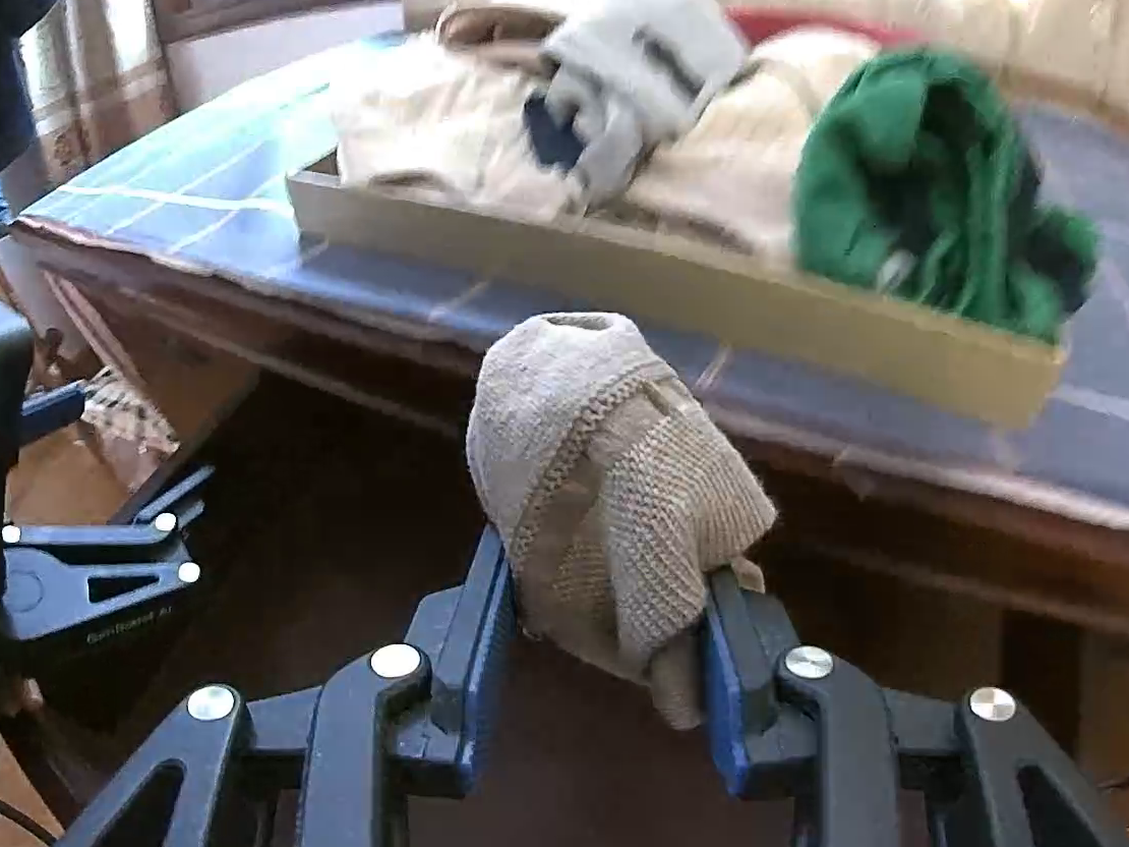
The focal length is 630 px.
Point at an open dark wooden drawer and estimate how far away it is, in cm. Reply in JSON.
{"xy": [346, 495], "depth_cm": 35.1}
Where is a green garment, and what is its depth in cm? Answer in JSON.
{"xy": [915, 189], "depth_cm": 17.8}
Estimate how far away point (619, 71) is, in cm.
24.9
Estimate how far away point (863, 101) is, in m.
0.170
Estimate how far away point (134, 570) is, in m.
0.172
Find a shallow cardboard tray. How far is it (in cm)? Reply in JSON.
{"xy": [692, 281], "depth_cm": 19.9}
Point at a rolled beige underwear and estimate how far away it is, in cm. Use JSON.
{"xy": [610, 485], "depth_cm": 9.0}
